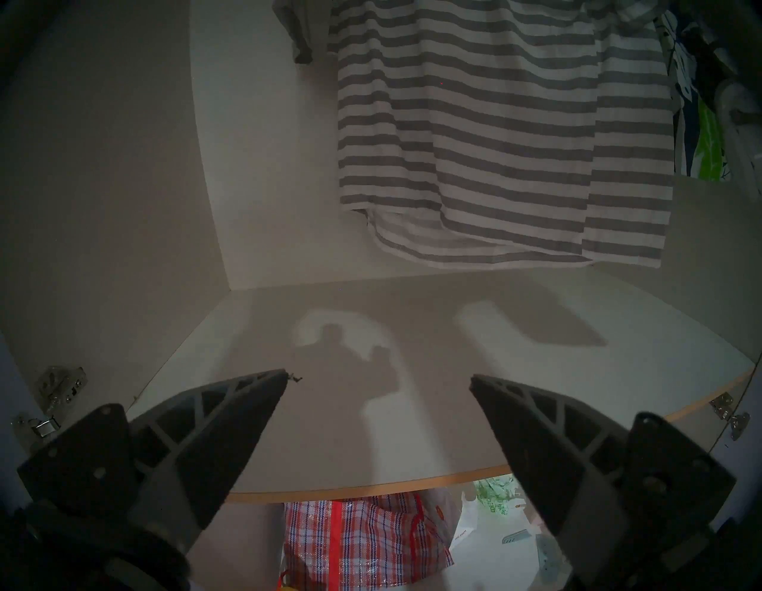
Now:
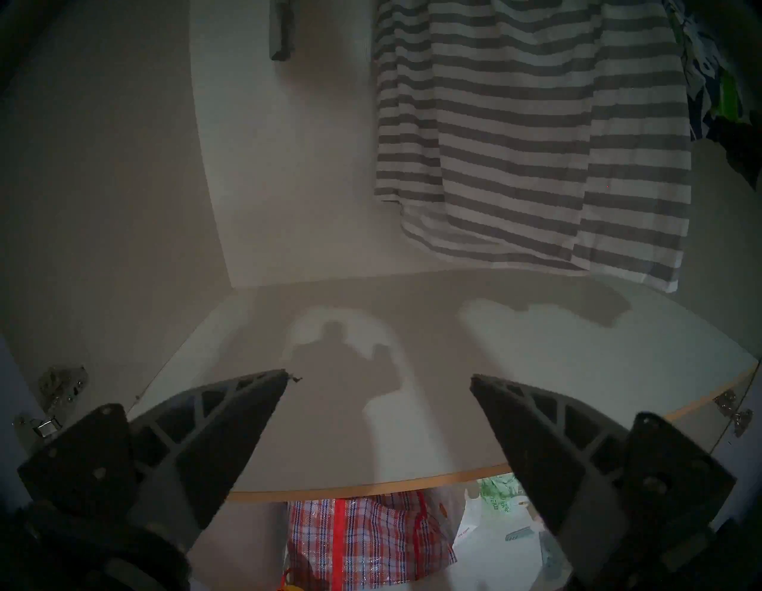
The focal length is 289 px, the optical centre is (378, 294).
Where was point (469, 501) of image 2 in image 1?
[466, 503]
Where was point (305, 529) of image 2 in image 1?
[302, 531]
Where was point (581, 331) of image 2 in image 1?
[577, 335]
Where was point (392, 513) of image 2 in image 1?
[389, 515]
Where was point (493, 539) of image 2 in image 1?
[490, 542]
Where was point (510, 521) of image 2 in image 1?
[506, 523]
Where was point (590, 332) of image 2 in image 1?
[587, 335]
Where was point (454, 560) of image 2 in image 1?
[451, 563]
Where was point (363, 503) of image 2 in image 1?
[360, 505]
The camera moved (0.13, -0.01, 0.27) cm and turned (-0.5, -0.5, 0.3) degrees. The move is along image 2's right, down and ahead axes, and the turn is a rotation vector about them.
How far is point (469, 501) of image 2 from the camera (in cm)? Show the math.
In image 1: (466, 503)
Lens distortion: too large to triangulate
Estimated depth ≈ 69.9 cm
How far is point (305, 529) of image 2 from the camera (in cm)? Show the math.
In image 1: (302, 531)
Lens distortion: too large to triangulate
Estimated depth ≈ 68.3 cm
